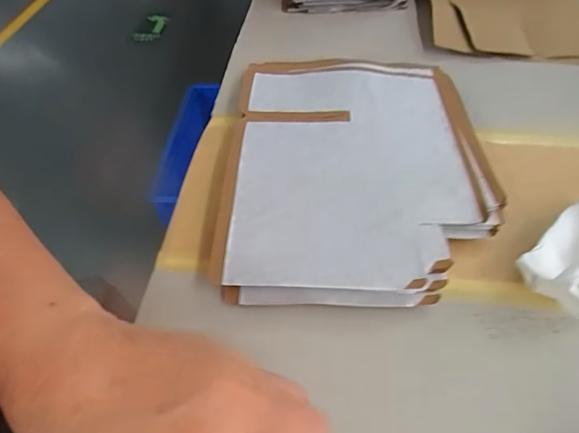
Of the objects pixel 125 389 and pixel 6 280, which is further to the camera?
pixel 6 280

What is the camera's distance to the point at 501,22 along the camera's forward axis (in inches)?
21.87

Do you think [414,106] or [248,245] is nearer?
[248,245]

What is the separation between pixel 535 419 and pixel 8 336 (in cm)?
27.3

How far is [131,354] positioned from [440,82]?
37.2 cm

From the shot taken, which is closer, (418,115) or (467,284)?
(467,284)

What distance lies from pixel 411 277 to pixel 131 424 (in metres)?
0.187

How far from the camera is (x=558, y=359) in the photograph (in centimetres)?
26.4

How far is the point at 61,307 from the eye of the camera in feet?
0.632

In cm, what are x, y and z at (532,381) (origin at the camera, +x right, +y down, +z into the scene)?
(14.6, 9.9, 25.6)

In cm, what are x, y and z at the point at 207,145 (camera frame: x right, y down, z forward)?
(-7.8, -6.7, 40.3)

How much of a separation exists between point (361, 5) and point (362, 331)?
446 mm

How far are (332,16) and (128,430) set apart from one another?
538 mm

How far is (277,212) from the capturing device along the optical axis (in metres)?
0.310

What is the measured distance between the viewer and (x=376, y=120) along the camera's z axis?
0.376 m

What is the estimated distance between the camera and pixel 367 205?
315mm

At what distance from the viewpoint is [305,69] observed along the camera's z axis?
0.443m

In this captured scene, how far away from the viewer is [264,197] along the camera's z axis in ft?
1.051

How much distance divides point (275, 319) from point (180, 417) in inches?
4.98

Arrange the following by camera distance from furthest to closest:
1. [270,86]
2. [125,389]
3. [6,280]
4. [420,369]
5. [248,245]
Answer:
1. [270,86]
2. [248,245]
3. [420,369]
4. [6,280]
5. [125,389]

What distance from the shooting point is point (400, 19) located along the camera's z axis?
1.866 feet

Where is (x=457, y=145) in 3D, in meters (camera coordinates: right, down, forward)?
(0.140, -0.059, 0.356)

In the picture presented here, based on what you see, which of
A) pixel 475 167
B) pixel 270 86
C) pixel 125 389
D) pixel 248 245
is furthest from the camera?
pixel 270 86
